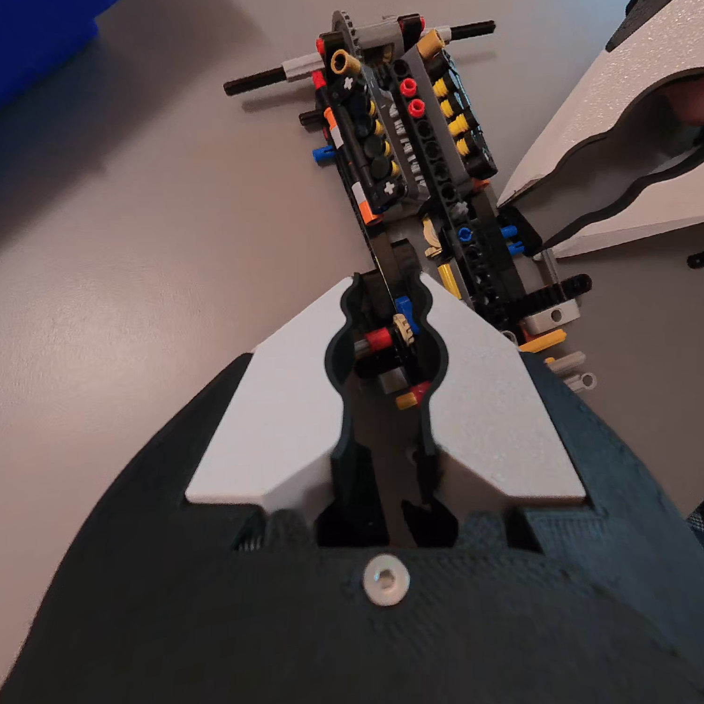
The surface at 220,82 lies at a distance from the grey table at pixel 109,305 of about 10.0cm.
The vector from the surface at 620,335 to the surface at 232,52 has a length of 21.5cm.
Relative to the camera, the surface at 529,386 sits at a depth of 8.1cm.
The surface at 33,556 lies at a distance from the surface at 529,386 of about 16.8cm.
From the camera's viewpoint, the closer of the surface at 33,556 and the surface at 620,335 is the surface at 33,556.
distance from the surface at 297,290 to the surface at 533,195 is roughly 12.0cm
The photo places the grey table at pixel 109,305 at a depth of 14.8cm.
